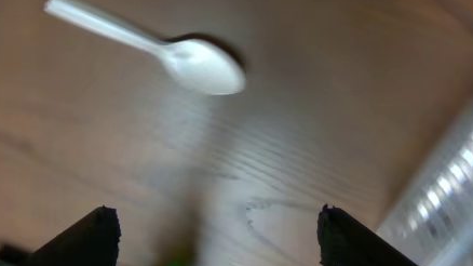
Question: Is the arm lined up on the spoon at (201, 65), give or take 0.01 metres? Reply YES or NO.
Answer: NO

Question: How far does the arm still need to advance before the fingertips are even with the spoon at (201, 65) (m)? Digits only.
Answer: 0.189

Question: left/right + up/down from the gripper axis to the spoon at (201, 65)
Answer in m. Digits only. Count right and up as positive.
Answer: (-0.010, -0.023)

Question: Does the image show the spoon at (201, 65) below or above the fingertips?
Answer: above

